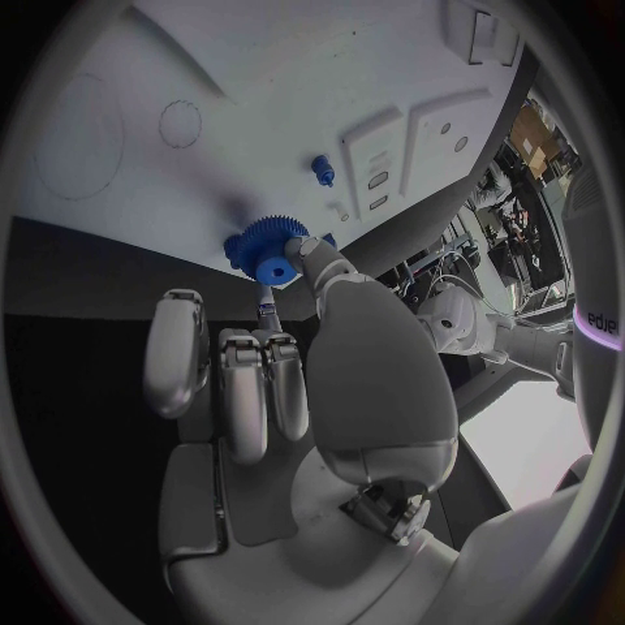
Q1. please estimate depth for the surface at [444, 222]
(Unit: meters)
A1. about 0.380 m

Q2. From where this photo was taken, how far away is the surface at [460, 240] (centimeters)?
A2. about 102.0 cm

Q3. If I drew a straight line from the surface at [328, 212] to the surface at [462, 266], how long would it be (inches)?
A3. about 67.8 in

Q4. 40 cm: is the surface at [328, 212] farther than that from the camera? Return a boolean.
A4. false

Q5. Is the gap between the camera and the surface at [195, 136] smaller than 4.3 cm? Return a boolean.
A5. false

